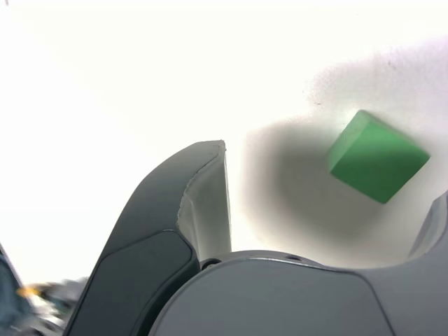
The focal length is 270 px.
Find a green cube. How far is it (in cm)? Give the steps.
Location: (377, 157)
Edge pixels: (341, 134), (405, 182)
Span in the image = √((405 - 341)² + (182 - 134)²) = 80 px
Physical span ≈ 5.1 cm
Depth = focal length × physical span / span in the image = 270 × 5.1 / 80 = 17.2 cm
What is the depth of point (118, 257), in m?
0.07
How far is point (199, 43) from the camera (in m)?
0.21
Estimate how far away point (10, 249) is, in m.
0.40
